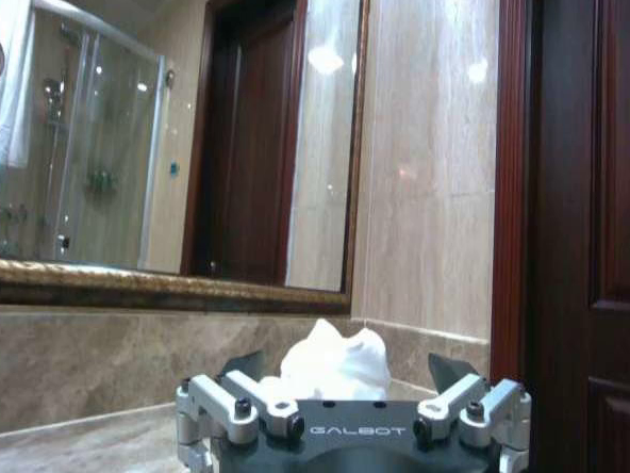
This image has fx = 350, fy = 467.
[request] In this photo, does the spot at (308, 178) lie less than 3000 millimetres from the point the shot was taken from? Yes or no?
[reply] yes
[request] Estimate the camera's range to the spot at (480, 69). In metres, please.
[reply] 0.948
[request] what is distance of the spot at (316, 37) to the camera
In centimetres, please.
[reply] 138.3
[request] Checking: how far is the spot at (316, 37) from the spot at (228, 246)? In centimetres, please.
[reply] 83.8
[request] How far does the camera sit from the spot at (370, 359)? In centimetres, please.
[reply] 61.2
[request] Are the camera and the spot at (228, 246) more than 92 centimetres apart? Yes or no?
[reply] yes
